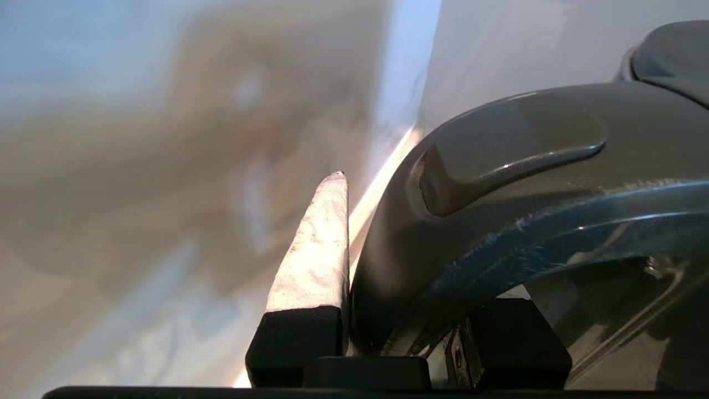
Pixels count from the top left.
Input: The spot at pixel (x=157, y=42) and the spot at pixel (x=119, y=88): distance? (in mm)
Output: 19 mm.
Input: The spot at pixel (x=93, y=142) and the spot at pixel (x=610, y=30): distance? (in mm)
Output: 341 mm.
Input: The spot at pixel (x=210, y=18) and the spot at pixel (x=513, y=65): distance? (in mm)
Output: 283 mm.
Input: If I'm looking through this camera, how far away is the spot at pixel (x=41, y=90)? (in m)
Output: 0.091 m.
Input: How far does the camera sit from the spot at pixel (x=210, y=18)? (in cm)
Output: 12.6 cm.
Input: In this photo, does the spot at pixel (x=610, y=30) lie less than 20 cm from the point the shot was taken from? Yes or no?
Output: No.
